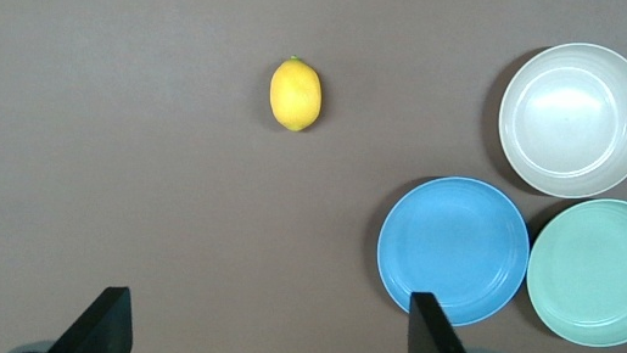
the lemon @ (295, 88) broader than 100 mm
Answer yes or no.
no
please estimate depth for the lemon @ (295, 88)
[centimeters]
~56.1 cm
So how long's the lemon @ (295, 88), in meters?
~0.091 m
